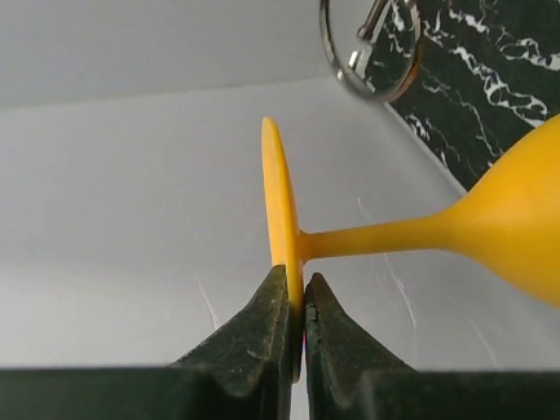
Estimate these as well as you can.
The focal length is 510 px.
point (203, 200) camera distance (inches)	20.6
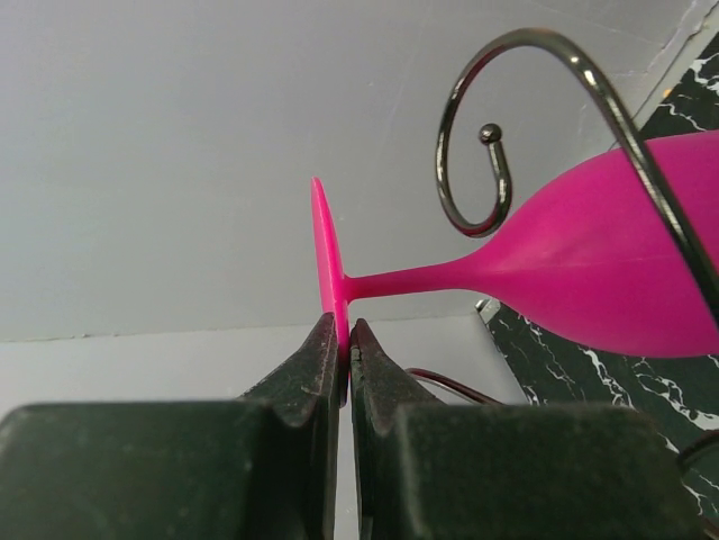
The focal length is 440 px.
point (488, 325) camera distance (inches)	24.8
